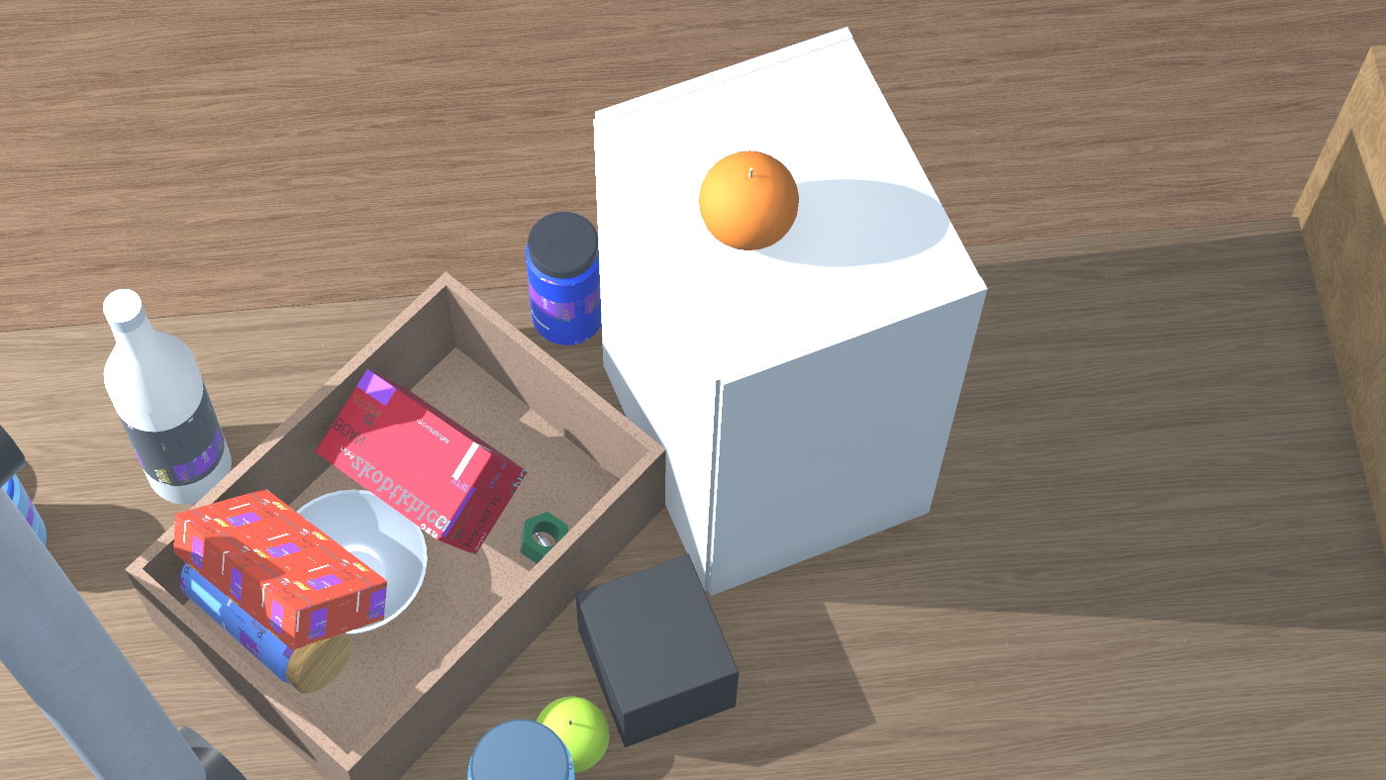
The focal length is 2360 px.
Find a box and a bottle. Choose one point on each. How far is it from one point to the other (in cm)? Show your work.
Box: at (656, 649), depth ≈ 196.2 cm
Bottle: at (162, 404), depth ≈ 194.2 cm
Difference across the image ≈ 45.4 cm
Depth difference = 196.2 - 194.2 = 2.0 cm
Distance = sqrt(difference across the image^2 + depth difference^2) = sqrt(45.4^2 + 2.0^2) = 45.4 cm
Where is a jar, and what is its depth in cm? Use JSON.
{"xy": [564, 278], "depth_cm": 207.5}
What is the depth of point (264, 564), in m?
1.900
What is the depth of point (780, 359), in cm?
171.9
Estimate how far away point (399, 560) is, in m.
2.075
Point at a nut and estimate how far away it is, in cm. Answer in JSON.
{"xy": [539, 526], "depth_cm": 207.9}
